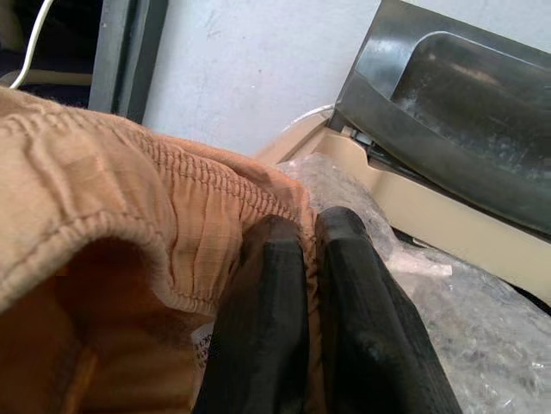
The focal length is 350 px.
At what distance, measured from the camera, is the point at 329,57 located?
599 mm

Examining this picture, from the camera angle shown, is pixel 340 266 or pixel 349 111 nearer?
pixel 340 266

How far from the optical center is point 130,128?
0.076 metres

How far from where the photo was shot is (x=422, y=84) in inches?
16.72

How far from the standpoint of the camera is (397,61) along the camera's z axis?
0.415m

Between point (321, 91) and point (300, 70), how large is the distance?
5.4 centimetres

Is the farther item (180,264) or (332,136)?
(332,136)

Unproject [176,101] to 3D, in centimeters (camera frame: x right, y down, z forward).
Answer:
(-20.1, -19.7, 69.4)

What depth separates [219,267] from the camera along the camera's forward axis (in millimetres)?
86

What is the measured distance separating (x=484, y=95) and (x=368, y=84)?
0.137 metres

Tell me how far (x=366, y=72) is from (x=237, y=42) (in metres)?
0.304

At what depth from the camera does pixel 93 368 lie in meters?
0.103

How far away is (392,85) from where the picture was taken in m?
0.423

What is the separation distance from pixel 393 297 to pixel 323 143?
344 millimetres

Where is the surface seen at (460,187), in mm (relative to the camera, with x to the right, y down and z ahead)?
(226, -17, 434)

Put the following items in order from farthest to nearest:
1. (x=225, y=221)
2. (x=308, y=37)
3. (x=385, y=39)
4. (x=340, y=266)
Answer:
(x=308, y=37) > (x=385, y=39) > (x=225, y=221) > (x=340, y=266)

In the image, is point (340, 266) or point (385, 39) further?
point (385, 39)

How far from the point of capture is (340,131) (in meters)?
0.447

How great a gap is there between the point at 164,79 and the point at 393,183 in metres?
0.488

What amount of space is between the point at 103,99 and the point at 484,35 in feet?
2.029

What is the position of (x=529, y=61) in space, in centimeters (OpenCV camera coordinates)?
(28.5, -15.7, 39.9)

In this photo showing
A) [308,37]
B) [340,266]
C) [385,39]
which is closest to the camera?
[340,266]

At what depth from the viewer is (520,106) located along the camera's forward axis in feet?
1.356
